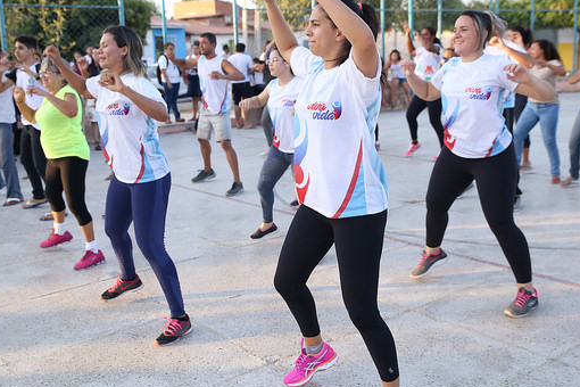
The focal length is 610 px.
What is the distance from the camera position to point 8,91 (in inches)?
299

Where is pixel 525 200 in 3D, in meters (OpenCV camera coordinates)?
(2.67, 0.08, 6.94)

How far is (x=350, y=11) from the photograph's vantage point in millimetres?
2271

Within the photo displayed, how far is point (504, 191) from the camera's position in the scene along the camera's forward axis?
385cm

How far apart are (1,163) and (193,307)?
4643 millimetres

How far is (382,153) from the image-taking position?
34.3 ft

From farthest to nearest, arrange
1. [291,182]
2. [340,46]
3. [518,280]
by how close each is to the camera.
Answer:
[291,182]
[518,280]
[340,46]

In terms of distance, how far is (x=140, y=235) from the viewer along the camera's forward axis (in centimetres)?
362

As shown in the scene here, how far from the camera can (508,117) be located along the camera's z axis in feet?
23.0

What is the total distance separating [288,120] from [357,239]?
3221 mm

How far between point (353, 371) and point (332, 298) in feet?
3.32

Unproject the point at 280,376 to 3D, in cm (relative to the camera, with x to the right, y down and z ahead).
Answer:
(-5, 96, 321)

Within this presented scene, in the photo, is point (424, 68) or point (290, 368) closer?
point (290, 368)

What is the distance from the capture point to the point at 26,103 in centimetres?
618

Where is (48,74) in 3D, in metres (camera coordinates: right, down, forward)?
(-2.05, -1.01, 5.11)

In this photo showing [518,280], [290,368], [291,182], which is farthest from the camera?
[291,182]

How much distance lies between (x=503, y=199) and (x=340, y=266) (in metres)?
1.63

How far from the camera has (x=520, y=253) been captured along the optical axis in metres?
3.86

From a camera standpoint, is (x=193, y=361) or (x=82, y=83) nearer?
(x=193, y=361)

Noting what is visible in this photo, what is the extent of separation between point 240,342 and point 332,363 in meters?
0.68

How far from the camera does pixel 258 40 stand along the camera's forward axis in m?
23.3

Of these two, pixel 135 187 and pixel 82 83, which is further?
pixel 82 83

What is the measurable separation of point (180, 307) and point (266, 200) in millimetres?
2214
